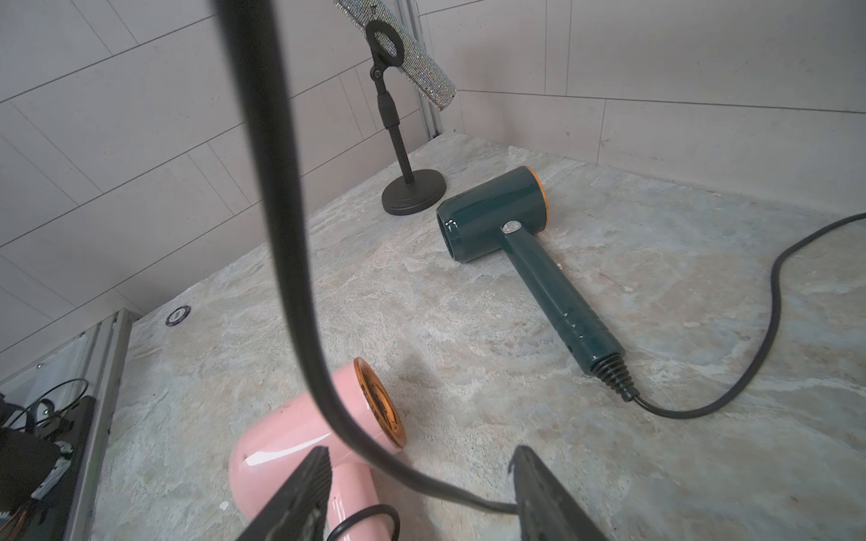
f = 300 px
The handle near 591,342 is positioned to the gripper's right.
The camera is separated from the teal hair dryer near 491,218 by 13.3 inches.
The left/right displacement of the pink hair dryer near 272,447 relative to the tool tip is 4.1 inches to the left.
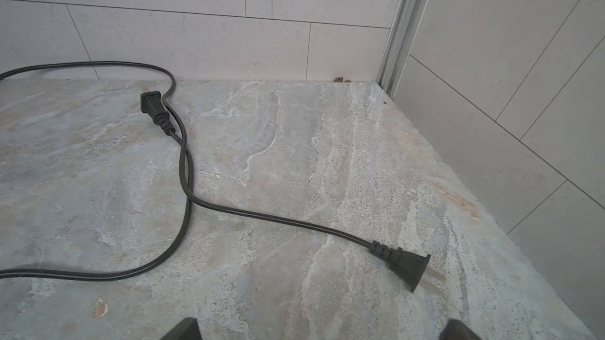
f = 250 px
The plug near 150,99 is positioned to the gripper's left.
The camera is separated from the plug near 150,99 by 10.7 inches.
